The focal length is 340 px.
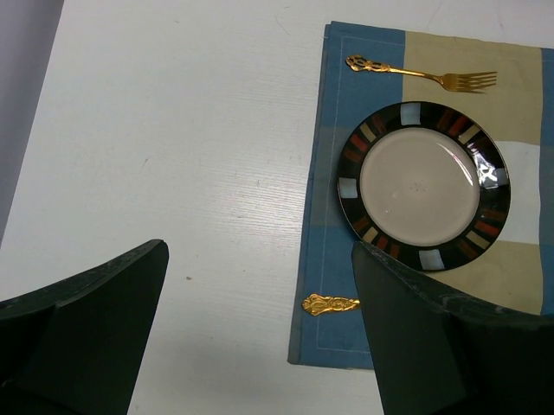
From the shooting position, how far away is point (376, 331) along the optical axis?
11.7 cm

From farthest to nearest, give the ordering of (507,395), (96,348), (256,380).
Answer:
(256,380), (96,348), (507,395)

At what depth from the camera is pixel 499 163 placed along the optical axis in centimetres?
43.7

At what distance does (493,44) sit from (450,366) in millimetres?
578

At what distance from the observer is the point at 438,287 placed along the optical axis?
93 millimetres

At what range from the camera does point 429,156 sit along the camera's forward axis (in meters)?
0.451

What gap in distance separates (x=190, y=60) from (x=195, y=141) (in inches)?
4.79

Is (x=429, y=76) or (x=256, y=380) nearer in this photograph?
(x=256, y=380)

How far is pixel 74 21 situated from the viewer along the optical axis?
19.40 inches

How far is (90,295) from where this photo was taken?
0.293 ft

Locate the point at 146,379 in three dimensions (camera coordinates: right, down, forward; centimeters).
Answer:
(-15.2, 20.7, 41.3)

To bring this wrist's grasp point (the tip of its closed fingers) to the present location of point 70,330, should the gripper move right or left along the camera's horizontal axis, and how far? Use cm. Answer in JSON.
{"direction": "left", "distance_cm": 4.3}

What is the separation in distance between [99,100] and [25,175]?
0.142 meters

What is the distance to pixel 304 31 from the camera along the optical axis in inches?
19.35

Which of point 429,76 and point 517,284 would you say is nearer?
point 517,284

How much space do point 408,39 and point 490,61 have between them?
0.399 feet

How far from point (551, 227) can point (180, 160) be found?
502mm

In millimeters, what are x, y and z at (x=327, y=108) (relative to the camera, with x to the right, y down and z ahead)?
(79, -142, 470)

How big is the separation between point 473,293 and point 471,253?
55 mm

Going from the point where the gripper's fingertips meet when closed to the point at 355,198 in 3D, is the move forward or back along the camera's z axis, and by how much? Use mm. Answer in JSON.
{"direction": "forward", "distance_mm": 283}

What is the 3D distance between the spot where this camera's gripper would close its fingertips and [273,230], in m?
0.295

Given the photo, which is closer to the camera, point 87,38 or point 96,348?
point 96,348

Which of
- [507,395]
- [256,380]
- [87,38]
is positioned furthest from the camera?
[87,38]

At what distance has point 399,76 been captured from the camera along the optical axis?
479 mm

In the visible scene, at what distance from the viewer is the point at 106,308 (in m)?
0.098

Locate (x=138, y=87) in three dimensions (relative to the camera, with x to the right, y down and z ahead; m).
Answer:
(-0.185, -0.174, 0.476)

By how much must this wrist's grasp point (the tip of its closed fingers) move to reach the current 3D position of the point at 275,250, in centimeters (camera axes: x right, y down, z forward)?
(1.2, 3.4, 29.1)
